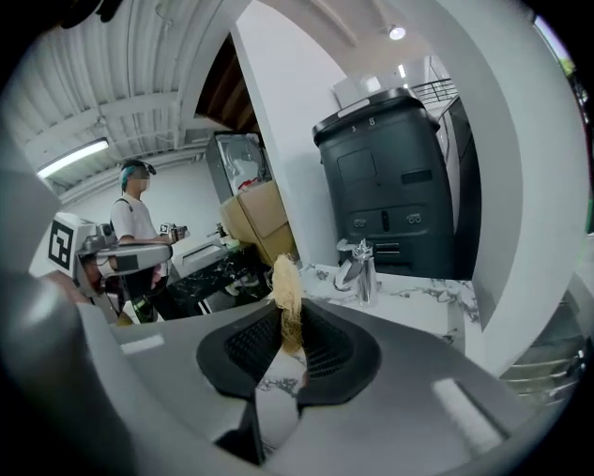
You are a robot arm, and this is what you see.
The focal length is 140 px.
What's the range from the camera to the point at (198, 156), in mm?
2371
Which has the larger depth value, the point at (398, 169) or the point at (312, 179)?
point at (312, 179)
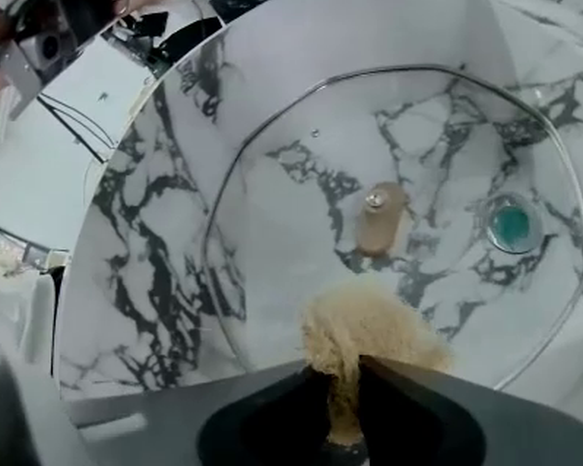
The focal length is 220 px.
What's the range from the camera to the marble sink basin seen at (164, 225), in mm?
180
Which has the larger depth value, the point at (295, 102) or the green drain seen at (513, 228)?
point at (295, 102)
